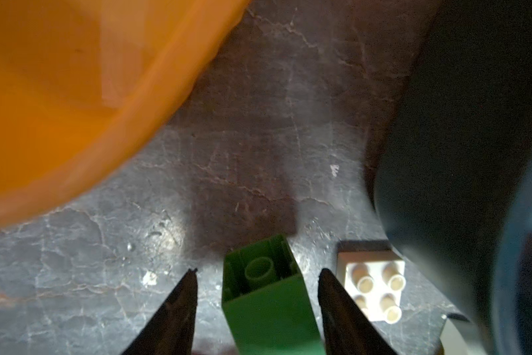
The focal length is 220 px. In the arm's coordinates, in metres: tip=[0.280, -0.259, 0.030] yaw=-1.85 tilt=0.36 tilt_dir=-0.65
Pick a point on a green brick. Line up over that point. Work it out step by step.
Green brick: at (269, 304)
Spot straight below the gripper: (258, 280)
Error right in the picture ≈ 0.003 m
Error up in the picture ≈ -0.003 m
Picture right, in the arm's axes = (cos(yaw), sin(yaw)) = (cos(-1.85), sin(-1.85)) = (-0.276, -0.961)
Picture up, in the arm's axes = (-sin(yaw), cos(yaw)) = (0.961, -0.276)
Move = error right · picture right + error up · picture up = 0.003 · (-0.276, -0.961) + (-0.003) · (0.961, -0.276) = (-0.004, -0.002) m
New position = tip + move = (0.280, -0.259) + (-0.004, -0.002) = (0.276, -0.261) m
Distance to move = √((-0.004)² + (-0.002)²) = 0.004 m
Lined up to begin with (within 0.02 m)? 0.004 < 0.02, so yes
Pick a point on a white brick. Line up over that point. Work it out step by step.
White brick: at (374, 284)
Spot straight below the gripper: (258, 280)
Error right in the picture ≈ 0.059 m
Error up in the picture ≈ -0.012 m
Picture right, in the arm's axes = (cos(yaw), sin(yaw)) = (cos(-1.85), sin(-1.85)) = (-0.276, -0.961)
Picture up, in the arm's axes = (-sin(yaw), cos(yaw)) = (0.961, -0.276)
Move = error right · picture right + error up · picture up = 0.059 · (-0.276, -0.961) + (-0.012) · (0.961, -0.276) = (-0.028, -0.053) m
New position = tip + move = (0.280, -0.259) + (-0.028, -0.053) = (0.252, -0.312) m
Distance to move = √((-0.028)² + (-0.053)²) = 0.060 m
Lined up to begin with (within 0.02 m)? 0.060 ≥ 0.02, so no
